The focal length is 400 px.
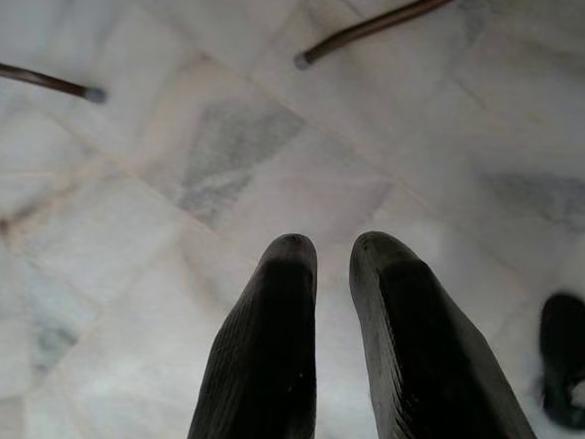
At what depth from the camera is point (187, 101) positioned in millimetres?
770

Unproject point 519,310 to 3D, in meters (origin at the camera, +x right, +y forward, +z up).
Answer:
(0.358, 0.617, -0.144)

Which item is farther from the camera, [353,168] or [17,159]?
[17,159]

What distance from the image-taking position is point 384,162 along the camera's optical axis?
671 mm

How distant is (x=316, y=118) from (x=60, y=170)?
0.534 metres

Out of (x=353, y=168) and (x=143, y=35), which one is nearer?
(x=353, y=168)

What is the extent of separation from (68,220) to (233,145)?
0.371 metres

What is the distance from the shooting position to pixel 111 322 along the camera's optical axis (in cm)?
73.8

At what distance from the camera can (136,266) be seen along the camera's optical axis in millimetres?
740

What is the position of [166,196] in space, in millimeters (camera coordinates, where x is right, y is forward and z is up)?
(-231, 742, 43)

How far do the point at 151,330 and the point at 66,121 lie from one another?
46.8 cm

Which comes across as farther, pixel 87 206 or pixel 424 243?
pixel 87 206

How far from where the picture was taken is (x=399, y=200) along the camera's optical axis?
2.174 feet

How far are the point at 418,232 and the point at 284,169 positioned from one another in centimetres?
25.2

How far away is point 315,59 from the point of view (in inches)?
26.74

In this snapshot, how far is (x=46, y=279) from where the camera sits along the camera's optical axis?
0.786 m

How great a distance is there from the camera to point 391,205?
26.15 inches

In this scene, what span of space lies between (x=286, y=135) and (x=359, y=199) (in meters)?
0.170

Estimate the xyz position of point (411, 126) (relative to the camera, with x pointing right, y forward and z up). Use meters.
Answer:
(0.202, 0.670, 0.158)

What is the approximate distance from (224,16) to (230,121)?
23.2 cm

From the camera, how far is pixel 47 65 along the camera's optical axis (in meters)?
0.845
